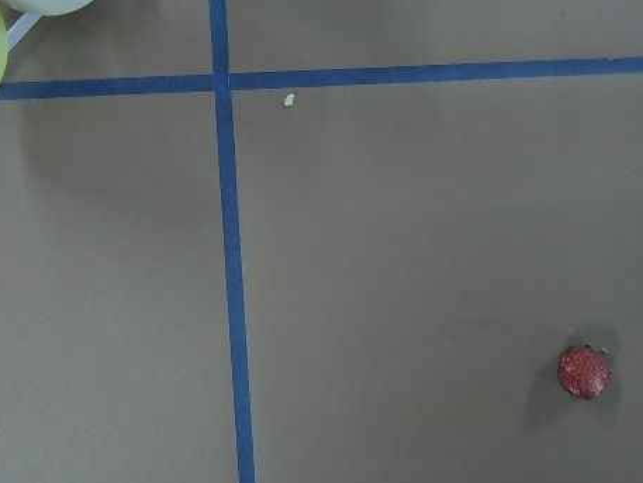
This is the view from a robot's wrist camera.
Check whether the distance from the camera to the point at (293, 285) is below 76 centimeters. Reply YES or NO.
YES
Please verify whether the lens is less than 70 centimeters from the point at (526, 85). Reply YES or NO.
YES
how far away is the point at (141, 3) from the camera in this shot
37.9 centimeters
